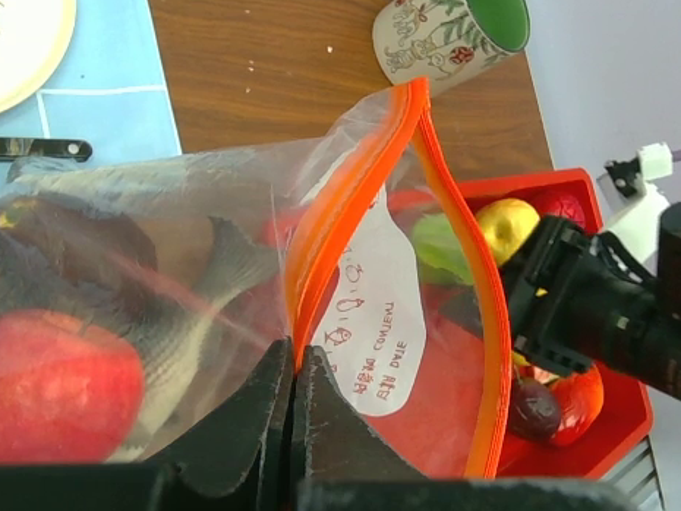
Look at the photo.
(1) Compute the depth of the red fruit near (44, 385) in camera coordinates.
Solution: 0.227 m.
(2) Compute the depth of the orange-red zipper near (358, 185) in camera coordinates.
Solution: 0.140 m.
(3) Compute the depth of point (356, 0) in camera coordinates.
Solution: 0.555 m.
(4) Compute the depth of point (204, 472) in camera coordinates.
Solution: 0.071 m.
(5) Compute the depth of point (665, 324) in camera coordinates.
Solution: 0.334 m.
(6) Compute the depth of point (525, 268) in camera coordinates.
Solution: 0.397 m.
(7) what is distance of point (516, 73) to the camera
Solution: 0.726 m.
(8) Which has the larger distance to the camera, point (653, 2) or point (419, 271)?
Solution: Point (653, 2).
